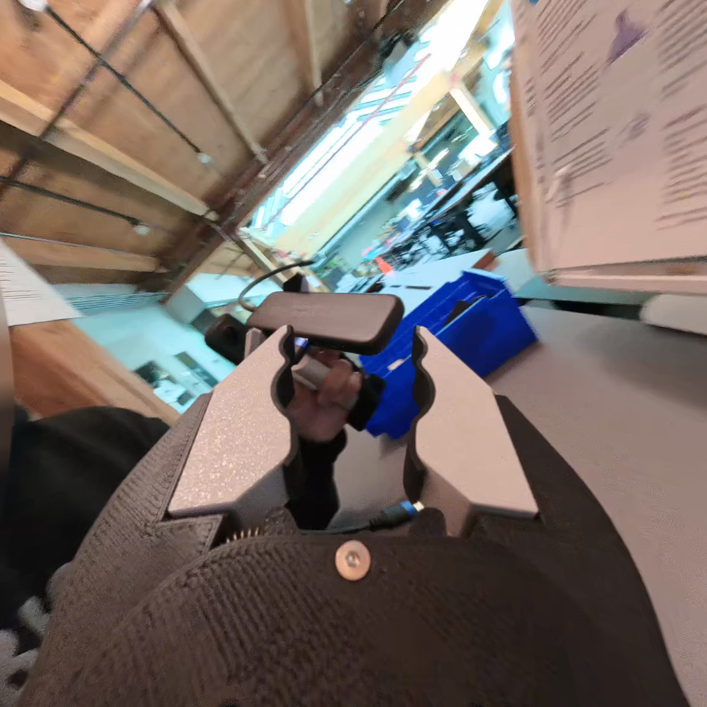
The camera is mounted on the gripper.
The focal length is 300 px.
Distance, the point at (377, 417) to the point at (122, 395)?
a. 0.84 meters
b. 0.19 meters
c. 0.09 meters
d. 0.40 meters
a
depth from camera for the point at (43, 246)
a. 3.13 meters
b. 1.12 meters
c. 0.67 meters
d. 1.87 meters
a
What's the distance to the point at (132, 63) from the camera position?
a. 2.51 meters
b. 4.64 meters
a
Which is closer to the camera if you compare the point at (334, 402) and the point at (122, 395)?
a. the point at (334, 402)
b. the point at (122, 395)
a
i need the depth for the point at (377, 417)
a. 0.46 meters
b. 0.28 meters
a
